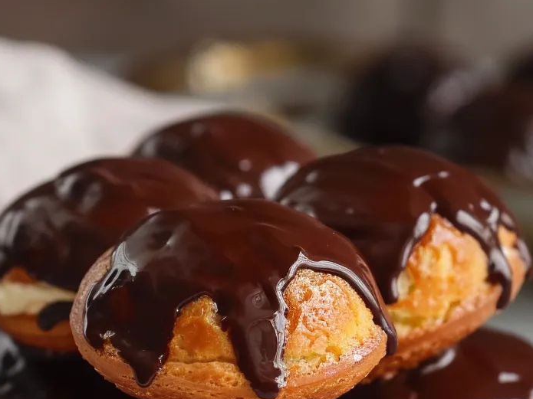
What's the length of the vector from the crisp pastry crust at (212, 361) to the spot at (61, 374) (centimetres)?
Approximately 8.7 cm
What's the length of the vector from the spot at (58, 248) to the spot at (441, 210) (centimetres)?
Approximately 9.6 cm
Depth of the spot at (61, 374) from the viewer (centimetres)?
Approximately 45.0 cm
Looking at this photo, what's the depth of the spot at (58, 248) (centimetres)?
Approximately 42.4 cm
